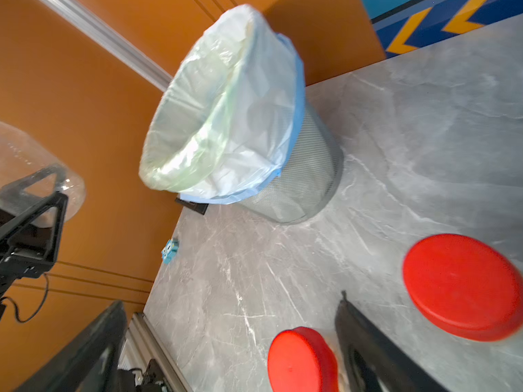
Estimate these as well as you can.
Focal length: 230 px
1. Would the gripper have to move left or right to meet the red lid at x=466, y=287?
The answer is right.
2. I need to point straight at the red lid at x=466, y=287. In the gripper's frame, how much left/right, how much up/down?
Move the gripper 6.7 inches right and 2.0 inches down.
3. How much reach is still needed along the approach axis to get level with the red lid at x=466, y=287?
2.2 inches in the pointing direction.
